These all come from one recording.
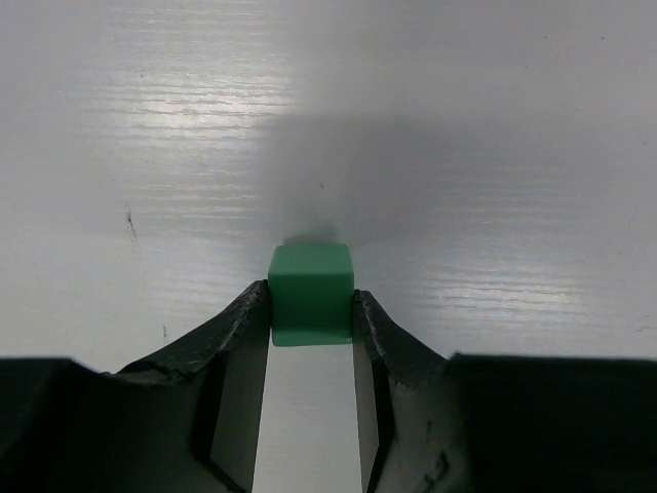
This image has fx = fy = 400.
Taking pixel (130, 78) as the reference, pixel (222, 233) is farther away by 0.9in.
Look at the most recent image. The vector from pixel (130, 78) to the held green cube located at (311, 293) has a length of 4.0in.
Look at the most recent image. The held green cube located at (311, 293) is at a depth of 5.6in.
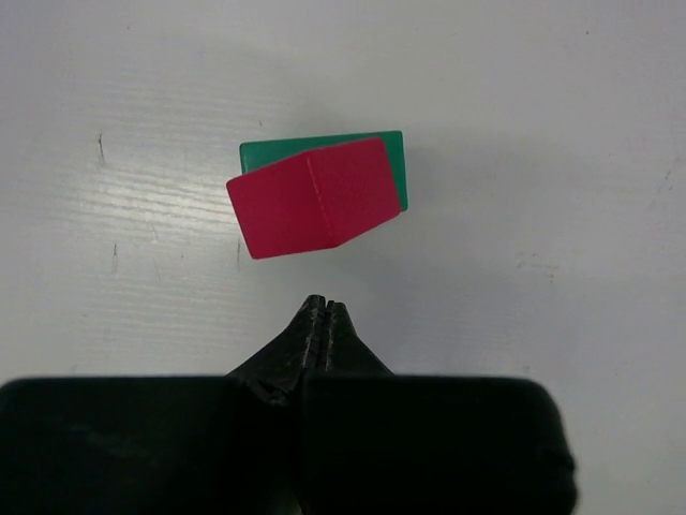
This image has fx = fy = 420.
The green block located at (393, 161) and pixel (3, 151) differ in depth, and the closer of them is the green block located at (393, 161).
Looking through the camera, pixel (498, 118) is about 9.2in away.
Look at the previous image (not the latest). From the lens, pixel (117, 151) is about 6.1in away.
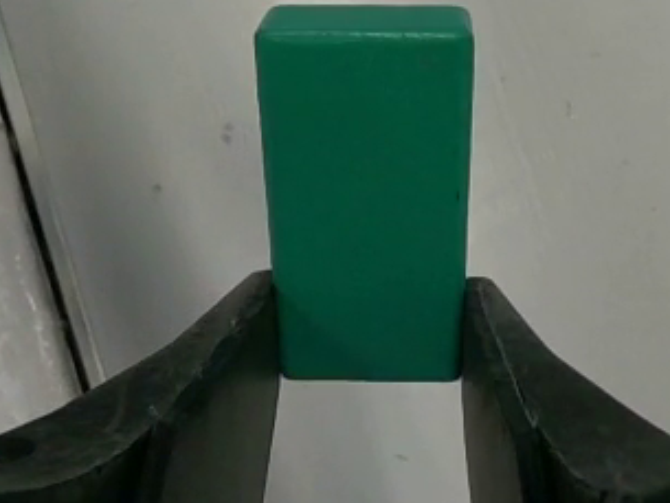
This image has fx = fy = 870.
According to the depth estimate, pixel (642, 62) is 15.8in from the camera.
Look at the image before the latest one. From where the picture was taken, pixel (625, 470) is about 11.1in away.
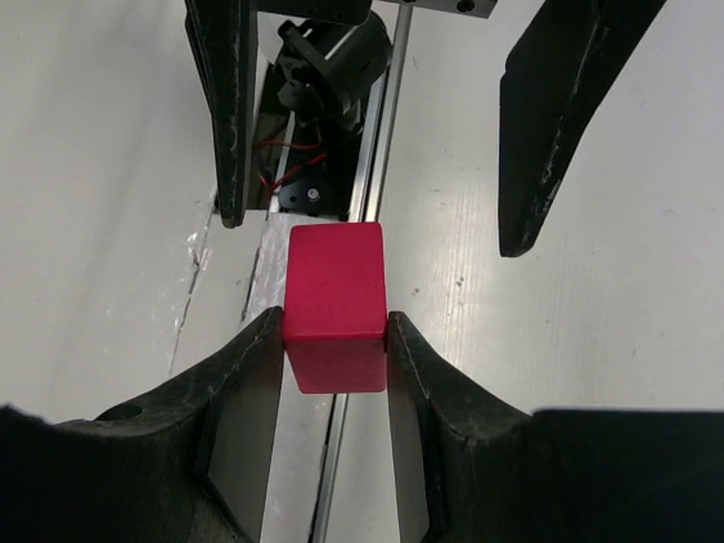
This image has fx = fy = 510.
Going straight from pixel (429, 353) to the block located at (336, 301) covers 1.8in.
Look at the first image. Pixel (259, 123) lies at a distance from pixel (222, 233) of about 1.9in.
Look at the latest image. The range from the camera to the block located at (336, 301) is 5.8in.
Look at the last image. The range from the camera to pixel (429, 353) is 4.2in.
